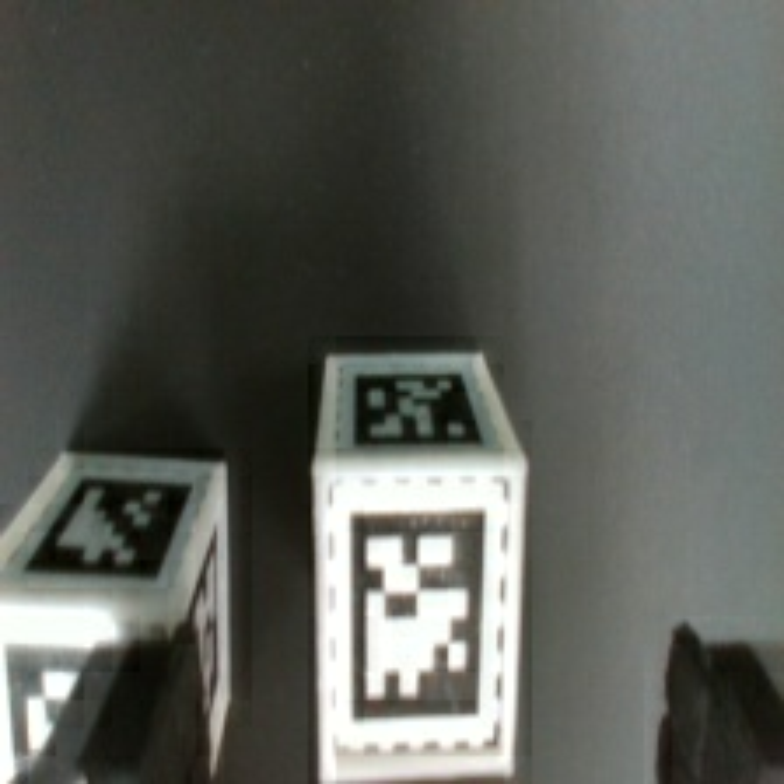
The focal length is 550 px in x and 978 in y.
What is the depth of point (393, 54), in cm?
9.7
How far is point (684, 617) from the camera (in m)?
0.12
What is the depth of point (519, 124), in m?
0.10
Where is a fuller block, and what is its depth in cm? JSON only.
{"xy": [421, 467], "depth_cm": 7.8}
